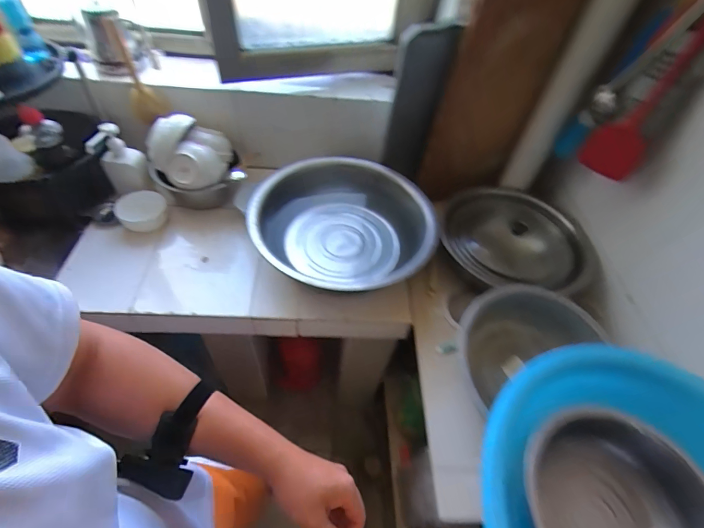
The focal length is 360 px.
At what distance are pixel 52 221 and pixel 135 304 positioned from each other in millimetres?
288

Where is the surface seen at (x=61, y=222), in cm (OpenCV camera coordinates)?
(-64.4, -9.3, 80.2)

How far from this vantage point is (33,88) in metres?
0.718

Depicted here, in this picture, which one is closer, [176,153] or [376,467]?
[176,153]

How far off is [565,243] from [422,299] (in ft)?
1.150

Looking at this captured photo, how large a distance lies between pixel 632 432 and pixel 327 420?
3.427ft

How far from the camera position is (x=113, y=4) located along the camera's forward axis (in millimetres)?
717

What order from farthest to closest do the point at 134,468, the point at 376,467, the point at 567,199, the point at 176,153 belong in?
the point at 376,467
the point at 567,199
the point at 176,153
the point at 134,468

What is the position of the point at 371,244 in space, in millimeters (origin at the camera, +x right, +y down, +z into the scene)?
(46, -45, 866)

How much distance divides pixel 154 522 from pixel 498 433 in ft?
1.271

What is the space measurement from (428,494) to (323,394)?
610 mm

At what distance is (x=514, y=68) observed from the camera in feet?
2.492

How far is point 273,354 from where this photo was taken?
1.187 m

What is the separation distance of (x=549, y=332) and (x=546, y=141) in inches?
17.95

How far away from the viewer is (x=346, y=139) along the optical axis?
96.3 cm

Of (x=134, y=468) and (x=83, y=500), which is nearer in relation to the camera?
(x=83, y=500)

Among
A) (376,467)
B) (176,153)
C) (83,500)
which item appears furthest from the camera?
(376,467)

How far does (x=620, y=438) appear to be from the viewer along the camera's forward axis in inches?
16.77

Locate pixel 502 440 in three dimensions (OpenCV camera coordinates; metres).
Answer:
(0.186, 0.218, 0.447)

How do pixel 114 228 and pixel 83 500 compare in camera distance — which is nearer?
pixel 83 500

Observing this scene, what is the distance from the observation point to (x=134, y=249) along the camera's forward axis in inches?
32.42

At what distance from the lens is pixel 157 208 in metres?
0.852

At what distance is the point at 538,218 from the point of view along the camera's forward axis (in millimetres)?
844
